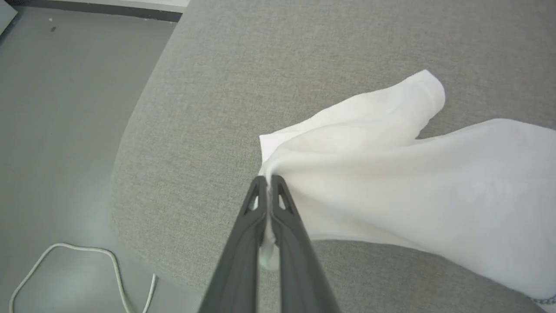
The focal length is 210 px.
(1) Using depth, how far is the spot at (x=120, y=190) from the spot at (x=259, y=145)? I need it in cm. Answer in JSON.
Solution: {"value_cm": 14.2}
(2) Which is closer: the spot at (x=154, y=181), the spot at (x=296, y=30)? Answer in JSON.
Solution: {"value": "spot at (x=154, y=181)"}
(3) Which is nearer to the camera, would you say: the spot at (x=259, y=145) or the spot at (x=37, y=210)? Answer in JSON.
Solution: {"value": "spot at (x=259, y=145)"}
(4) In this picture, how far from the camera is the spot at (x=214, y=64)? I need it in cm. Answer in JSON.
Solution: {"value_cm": 23.9}
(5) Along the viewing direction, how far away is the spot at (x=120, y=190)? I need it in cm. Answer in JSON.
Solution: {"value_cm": 20.4}
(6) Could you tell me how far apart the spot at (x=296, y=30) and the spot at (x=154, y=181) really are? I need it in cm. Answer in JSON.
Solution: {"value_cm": 21.7}
